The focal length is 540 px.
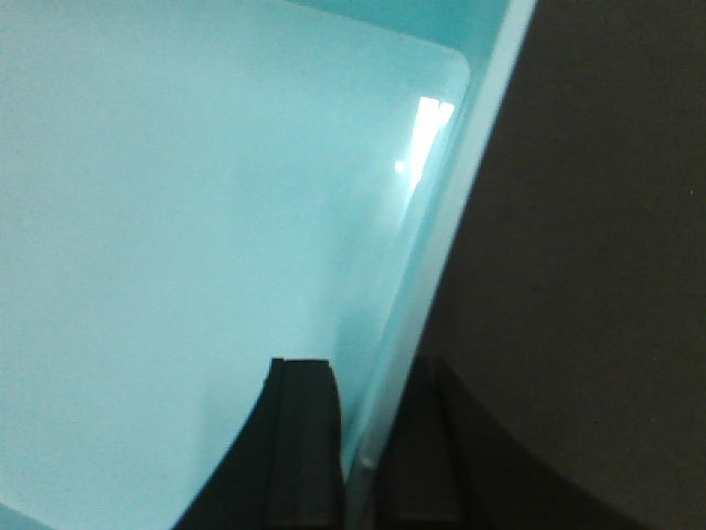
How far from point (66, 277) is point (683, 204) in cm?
38.7

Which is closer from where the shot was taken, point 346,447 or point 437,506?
point 437,506

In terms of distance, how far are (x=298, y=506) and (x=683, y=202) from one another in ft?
1.317

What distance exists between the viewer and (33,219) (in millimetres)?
210

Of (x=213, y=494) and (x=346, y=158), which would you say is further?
(x=346, y=158)

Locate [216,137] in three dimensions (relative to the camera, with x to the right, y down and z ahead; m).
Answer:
(-0.050, -0.041, 0.204)

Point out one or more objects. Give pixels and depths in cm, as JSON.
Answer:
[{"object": "blue bin", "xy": [199, 200], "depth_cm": 20.3}]

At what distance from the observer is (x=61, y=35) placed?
0.700ft

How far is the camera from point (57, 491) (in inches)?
7.86

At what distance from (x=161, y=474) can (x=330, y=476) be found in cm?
15.1

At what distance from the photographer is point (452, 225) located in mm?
162

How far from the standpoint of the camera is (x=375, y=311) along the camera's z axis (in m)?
0.205

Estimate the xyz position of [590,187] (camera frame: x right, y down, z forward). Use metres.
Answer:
(0.165, -0.042, 0.376)

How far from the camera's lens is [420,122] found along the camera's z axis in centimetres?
20.4

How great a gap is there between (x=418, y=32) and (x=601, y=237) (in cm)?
24.4

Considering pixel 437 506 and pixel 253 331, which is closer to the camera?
pixel 437 506

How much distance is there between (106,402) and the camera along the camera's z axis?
201mm

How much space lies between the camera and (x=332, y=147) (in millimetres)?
204
